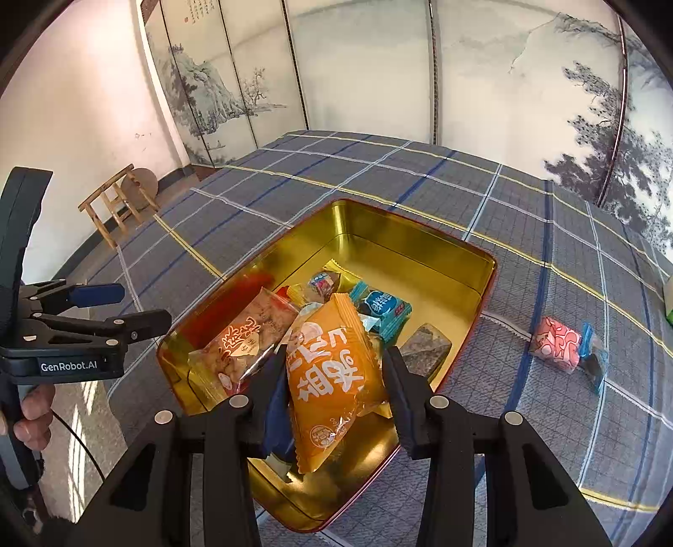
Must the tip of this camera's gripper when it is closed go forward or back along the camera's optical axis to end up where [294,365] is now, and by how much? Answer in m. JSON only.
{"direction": "back", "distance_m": 0.030}

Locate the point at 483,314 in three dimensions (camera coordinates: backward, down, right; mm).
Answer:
(-205, 26, 130)

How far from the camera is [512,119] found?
421mm

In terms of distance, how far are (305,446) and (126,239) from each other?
0.560 meters

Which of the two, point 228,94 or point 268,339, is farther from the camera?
point 228,94

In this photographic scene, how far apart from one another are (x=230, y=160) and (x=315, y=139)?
3.628 feet

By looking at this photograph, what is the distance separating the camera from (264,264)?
22.7 cm

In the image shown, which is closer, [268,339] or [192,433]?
[192,433]

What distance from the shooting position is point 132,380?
198mm

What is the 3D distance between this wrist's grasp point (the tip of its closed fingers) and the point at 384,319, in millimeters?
68

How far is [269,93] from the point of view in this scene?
2.788ft

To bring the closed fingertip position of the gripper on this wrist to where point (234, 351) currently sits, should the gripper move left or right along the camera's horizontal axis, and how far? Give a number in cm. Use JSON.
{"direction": "left", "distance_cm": 7.6}

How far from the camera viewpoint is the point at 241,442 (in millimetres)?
61

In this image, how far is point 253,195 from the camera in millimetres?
407

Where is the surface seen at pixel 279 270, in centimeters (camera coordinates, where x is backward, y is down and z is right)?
(-24.7, -1.4, -5.6)

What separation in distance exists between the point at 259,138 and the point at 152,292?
3.837 feet

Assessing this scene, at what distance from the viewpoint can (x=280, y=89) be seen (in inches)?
31.23

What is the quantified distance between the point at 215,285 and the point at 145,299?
11.9cm

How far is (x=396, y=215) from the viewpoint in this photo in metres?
0.232

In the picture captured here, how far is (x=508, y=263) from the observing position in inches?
9.42

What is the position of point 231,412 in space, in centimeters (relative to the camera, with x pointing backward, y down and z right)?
(-6.9, 3.9, -3.3)

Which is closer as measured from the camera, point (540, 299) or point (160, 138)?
point (540, 299)

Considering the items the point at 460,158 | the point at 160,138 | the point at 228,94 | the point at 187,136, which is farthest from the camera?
the point at 160,138

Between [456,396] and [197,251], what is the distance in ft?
1.150

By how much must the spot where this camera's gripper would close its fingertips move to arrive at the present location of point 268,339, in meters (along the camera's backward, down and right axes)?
(-0.053, 0.003, -0.051)

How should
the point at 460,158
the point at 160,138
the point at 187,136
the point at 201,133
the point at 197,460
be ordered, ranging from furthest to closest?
the point at 160,138
the point at 187,136
the point at 201,133
the point at 460,158
the point at 197,460

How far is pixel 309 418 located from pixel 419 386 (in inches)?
1.75
